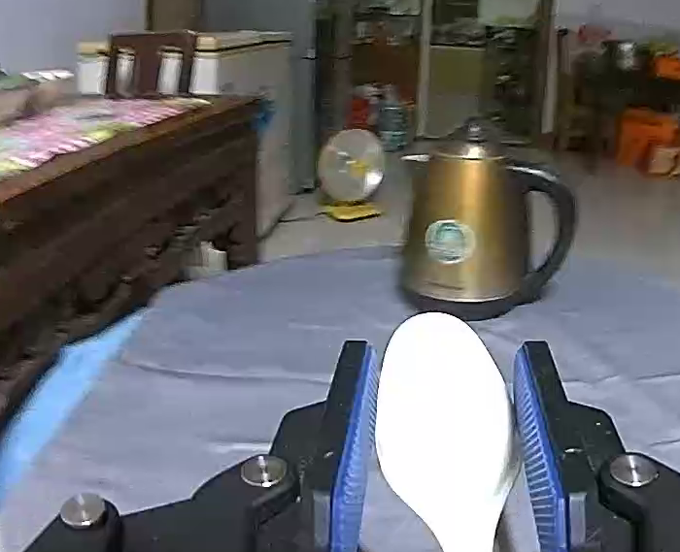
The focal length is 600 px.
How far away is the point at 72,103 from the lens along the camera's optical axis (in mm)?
1043

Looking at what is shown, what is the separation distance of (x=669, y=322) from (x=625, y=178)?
3477 millimetres

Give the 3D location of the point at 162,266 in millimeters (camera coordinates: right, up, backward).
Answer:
(-252, 9, -820)

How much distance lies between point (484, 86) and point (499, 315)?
14.735ft

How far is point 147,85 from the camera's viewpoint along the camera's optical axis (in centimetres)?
151.9

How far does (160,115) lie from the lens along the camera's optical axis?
0.851m

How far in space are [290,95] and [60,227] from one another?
2.458 m

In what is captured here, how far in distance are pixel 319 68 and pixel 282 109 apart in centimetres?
58.0

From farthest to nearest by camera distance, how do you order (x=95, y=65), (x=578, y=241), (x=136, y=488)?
(x=578, y=241) > (x=95, y=65) > (x=136, y=488)

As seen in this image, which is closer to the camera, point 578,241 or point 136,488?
point 136,488

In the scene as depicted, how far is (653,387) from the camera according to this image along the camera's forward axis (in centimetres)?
54.2

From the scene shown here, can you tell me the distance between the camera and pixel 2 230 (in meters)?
0.476

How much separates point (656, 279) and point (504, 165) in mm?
322

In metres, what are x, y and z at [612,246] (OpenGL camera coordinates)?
(1.250, 0.117, -2.549)

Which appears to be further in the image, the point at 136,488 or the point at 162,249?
the point at 162,249

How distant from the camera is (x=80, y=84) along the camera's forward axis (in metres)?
1.978

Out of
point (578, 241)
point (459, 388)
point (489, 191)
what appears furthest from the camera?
point (578, 241)

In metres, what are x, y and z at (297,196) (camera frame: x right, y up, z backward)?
(-0.233, 0.428, -3.233)

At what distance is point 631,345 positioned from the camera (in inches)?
24.36

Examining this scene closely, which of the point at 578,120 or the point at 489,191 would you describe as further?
the point at 578,120

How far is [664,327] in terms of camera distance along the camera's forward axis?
0.650m

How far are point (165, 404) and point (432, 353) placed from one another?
469 millimetres

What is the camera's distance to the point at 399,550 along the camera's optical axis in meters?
0.386
